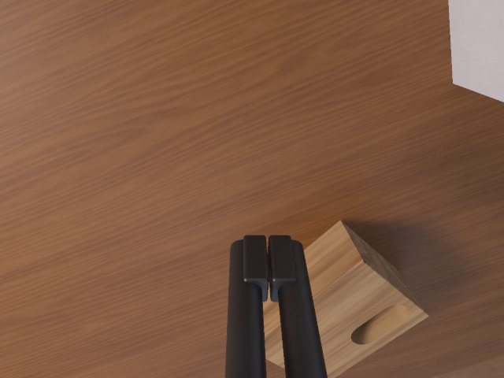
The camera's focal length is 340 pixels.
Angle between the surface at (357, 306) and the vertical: 90 degrees
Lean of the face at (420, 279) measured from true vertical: 90 degrees
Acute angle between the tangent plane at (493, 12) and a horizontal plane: 90 degrees
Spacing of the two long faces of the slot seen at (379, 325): 19 millimeters
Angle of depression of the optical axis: 60 degrees
